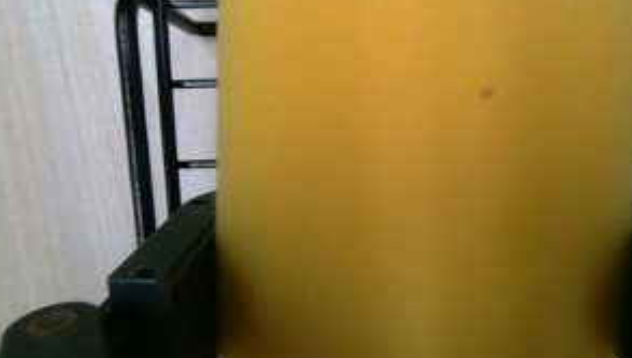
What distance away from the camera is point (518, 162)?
0.06 meters

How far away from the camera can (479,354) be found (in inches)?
2.52

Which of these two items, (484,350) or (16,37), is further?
(16,37)

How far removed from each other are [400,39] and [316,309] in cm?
3.9

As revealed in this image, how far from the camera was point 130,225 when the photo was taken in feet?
0.50

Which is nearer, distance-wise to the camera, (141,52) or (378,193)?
(378,193)

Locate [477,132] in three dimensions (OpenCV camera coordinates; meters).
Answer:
(0.021, -0.006, 0.060)

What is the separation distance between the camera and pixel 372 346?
2.59 inches

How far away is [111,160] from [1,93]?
3.7 cm

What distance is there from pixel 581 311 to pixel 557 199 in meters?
0.02

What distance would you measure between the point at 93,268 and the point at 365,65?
13.0cm

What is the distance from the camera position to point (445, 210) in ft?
0.20

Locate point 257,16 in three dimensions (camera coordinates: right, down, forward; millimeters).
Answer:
(-8, -22, 63)

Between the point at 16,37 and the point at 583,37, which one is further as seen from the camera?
the point at 16,37

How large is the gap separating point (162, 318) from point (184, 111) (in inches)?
3.66

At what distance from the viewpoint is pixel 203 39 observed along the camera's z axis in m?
0.14

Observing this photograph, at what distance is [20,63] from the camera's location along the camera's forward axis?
14.7 cm

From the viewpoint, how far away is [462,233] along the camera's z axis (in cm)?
6.2

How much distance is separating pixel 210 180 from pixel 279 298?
0.09 m

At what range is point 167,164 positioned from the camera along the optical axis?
0.343 feet

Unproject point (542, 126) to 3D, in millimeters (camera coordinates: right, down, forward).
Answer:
(30, -7, 60)
